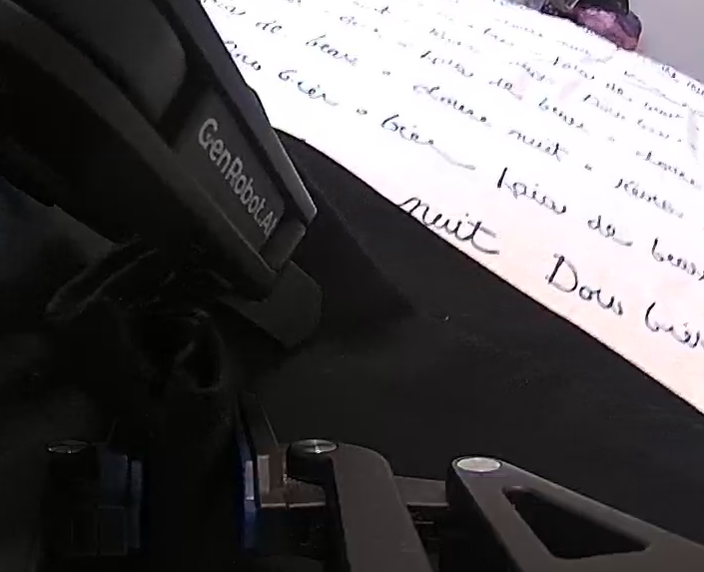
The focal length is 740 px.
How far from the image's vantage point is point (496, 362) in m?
0.230

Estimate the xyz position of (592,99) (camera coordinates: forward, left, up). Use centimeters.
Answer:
(52.3, -18.2, 13.3)

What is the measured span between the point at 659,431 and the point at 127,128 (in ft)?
0.677

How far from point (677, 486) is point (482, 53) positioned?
393 mm

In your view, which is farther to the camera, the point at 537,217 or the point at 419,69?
the point at 419,69

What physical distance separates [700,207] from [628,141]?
0.077 meters

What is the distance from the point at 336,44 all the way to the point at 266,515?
0.399 m

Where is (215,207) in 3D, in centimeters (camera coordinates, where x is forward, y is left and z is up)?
(11.1, 2.1, 1.2)

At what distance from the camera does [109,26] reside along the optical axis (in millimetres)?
86

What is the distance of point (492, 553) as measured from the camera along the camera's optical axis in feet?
0.255

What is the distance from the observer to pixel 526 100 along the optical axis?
0.472 metres

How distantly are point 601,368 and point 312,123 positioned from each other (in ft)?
0.586

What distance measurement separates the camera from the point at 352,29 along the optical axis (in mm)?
484

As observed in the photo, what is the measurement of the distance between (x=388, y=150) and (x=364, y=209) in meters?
0.100

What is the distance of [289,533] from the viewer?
0.098 metres

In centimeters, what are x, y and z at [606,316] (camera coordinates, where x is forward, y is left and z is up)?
(28.8, -10.3, -1.3)

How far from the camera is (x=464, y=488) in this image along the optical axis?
0.298 ft

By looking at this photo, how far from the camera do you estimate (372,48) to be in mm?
465

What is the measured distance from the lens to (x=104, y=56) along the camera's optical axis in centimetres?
8.7
